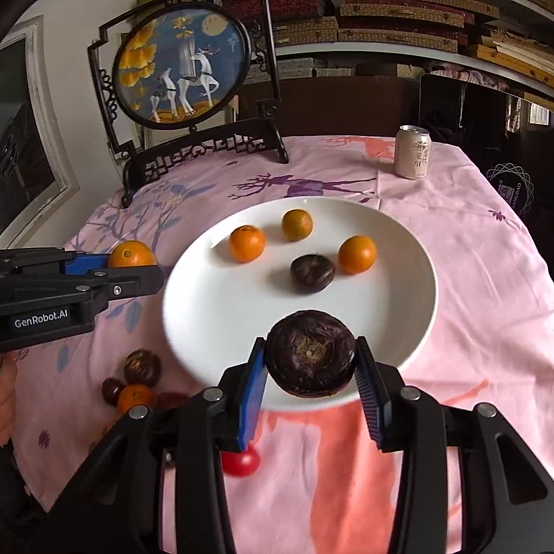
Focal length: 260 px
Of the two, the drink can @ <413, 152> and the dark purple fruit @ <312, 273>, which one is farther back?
drink can

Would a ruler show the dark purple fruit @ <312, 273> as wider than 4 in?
no

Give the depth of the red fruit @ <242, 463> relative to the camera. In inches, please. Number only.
5.3

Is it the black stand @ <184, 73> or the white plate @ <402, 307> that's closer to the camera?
white plate

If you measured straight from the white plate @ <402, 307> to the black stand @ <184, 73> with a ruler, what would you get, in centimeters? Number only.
58.1

